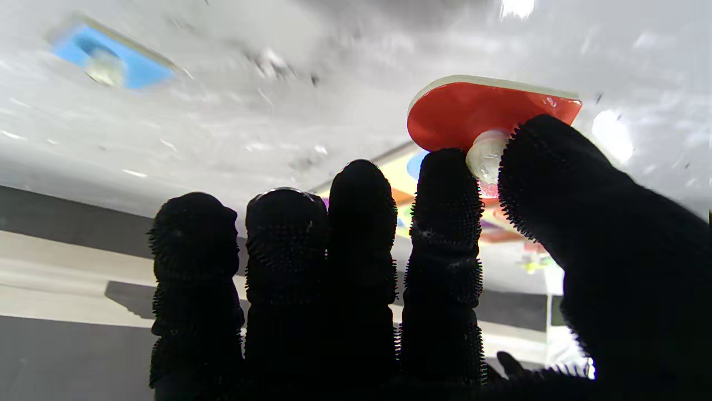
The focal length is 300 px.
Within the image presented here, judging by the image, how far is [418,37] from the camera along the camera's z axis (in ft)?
0.355

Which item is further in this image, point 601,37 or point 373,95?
point 373,95

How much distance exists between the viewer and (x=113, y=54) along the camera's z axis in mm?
125

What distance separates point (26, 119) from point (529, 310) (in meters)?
1.236

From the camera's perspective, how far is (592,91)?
125mm

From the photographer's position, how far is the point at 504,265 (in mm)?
535

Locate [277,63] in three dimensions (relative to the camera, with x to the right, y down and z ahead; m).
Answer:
(-0.031, -0.058, 0.126)

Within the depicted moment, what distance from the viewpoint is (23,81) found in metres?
0.155

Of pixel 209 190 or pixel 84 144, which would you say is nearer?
pixel 84 144

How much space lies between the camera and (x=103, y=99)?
0.165 metres

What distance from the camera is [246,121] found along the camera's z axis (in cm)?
17.2

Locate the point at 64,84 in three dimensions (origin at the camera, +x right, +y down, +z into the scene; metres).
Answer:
(-0.149, -0.062, 0.155)

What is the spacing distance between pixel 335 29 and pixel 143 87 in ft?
0.349

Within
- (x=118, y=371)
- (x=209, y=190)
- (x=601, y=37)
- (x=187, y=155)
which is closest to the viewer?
(x=601, y=37)

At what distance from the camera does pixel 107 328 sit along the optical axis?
0.422 m

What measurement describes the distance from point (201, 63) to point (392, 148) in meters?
0.107

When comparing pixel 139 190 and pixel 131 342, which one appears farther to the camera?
pixel 131 342

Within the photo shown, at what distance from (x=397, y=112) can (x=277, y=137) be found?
0.251 ft

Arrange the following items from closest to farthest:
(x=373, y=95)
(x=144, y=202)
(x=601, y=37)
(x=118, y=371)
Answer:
(x=601, y=37) < (x=373, y=95) < (x=144, y=202) < (x=118, y=371)

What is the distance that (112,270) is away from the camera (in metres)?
0.435

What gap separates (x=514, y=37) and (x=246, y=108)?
0.124 m

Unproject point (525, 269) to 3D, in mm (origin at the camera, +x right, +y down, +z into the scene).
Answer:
(316, 119, 549)

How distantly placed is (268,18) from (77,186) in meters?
0.373
